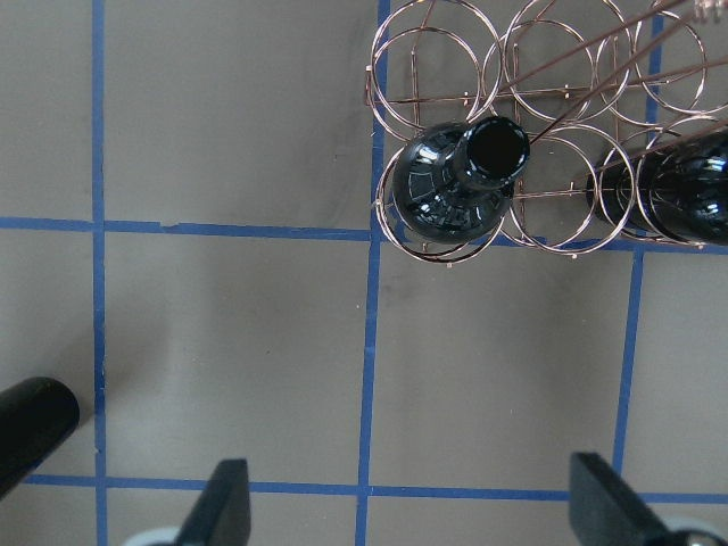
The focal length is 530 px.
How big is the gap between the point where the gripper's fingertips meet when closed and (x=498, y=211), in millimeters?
180

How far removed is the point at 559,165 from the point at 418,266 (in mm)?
151

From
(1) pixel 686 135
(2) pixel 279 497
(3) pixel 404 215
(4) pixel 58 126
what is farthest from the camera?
(2) pixel 279 497

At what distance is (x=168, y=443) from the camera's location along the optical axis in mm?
484

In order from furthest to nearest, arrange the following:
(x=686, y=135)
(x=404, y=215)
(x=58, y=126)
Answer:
(x=58, y=126) > (x=686, y=135) > (x=404, y=215)

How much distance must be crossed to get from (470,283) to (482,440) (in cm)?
14.8

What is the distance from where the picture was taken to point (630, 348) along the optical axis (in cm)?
47.9

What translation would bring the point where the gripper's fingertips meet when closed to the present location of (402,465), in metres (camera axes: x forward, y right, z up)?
(0.329, 0.018, -0.122)

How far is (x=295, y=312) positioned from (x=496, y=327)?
18.2 cm

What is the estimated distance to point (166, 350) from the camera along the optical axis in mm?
474

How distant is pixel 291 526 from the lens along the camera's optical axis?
1.621 feet

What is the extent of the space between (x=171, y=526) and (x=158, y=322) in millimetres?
195

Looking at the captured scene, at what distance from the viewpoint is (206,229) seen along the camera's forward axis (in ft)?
1.52

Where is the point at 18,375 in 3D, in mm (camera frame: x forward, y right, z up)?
(475, -319, -97)

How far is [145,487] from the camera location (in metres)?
0.49

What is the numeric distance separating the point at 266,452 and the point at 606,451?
1.038 ft

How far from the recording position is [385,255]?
0.47m

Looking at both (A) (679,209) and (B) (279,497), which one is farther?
(B) (279,497)

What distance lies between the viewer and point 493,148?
0.21m

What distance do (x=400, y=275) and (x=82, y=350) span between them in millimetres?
295

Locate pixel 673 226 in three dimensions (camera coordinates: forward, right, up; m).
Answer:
(0.336, 0.195, 0.027)

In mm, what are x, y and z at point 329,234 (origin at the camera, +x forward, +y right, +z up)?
(464, -36, 31)

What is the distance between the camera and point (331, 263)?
1.533 feet

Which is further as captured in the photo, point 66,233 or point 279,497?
point 279,497

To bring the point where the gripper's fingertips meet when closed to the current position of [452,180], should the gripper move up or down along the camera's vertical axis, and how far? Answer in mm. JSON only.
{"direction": "up", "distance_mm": 105}

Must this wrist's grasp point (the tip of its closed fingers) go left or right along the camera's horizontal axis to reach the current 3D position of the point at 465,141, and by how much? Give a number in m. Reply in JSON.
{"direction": "right", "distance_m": 0.028}

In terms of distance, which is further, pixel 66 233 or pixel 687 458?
pixel 687 458
